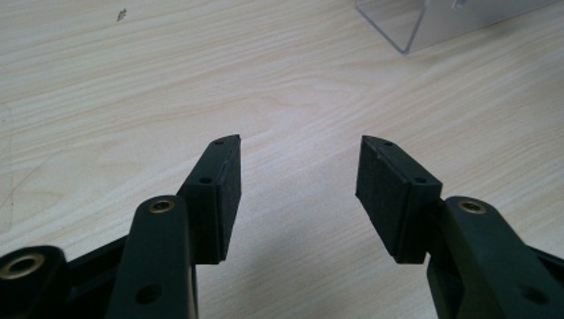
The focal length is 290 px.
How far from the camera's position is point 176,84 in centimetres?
18.5

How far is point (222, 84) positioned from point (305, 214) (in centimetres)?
10.0

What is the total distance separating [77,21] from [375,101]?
0.754ft

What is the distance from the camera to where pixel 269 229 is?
13.7 cm

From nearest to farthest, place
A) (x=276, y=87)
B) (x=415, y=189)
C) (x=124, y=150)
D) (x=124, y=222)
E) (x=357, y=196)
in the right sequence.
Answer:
(x=415, y=189), (x=357, y=196), (x=124, y=222), (x=124, y=150), (x=276, y=87)

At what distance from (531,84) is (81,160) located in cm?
27.5

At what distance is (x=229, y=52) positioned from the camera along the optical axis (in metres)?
0.201

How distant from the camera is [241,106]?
0.175 meters

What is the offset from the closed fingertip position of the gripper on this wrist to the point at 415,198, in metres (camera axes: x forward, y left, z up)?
(-0.030, -0.031, -0.015)

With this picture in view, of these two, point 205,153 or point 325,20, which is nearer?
point 205,153

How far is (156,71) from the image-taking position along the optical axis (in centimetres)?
19.2

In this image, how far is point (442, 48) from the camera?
0.201 meters

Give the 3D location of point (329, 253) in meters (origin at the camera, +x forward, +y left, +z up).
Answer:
(0.131, -0.021, -0.042)

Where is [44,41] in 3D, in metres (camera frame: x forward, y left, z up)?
(0.208, 0.173, 0.086)

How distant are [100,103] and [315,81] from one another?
0.444 feet

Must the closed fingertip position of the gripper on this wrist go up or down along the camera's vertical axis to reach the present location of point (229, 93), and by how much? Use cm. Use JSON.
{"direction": "up", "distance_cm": 3.7}

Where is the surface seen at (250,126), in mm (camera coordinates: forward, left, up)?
(168, 18, 19)

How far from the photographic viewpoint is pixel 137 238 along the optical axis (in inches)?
2.41

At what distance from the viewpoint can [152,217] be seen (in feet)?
0.222

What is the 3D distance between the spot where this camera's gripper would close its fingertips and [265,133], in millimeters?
60

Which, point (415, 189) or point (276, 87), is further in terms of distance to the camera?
point (276, 87)

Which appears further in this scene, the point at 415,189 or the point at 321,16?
the point at 321,16

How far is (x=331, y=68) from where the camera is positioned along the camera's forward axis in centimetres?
19.2

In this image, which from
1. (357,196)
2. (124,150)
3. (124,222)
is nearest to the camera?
(357,196)

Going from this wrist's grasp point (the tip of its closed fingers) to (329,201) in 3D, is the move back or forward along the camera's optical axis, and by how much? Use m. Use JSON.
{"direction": "forward", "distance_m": 0.036}

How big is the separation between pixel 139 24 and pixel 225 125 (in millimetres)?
122

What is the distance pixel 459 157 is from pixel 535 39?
131 millimetres
